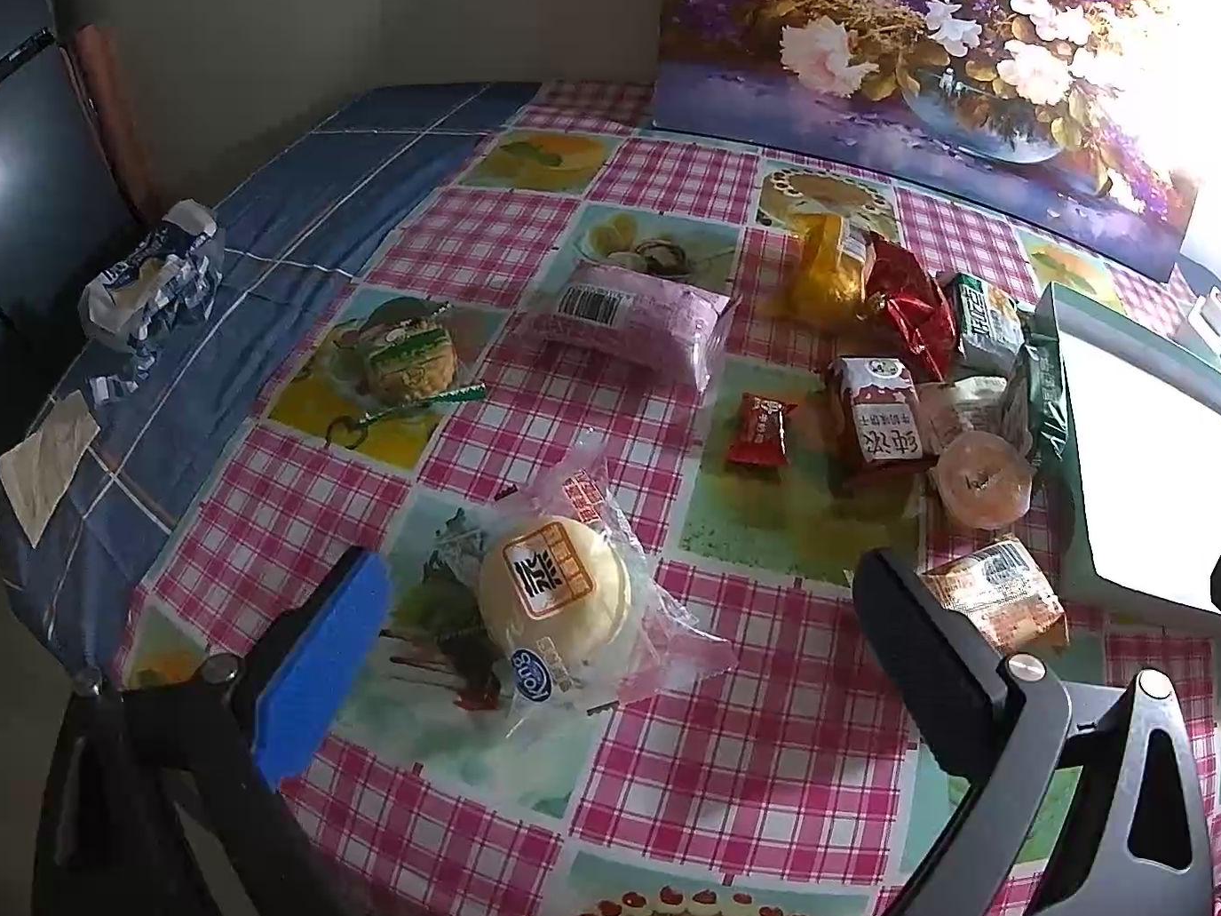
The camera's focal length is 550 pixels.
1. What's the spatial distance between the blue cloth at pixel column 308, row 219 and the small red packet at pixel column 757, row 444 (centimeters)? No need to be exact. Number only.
42
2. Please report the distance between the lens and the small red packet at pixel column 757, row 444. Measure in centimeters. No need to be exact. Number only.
25
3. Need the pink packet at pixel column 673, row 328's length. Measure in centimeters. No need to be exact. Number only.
9
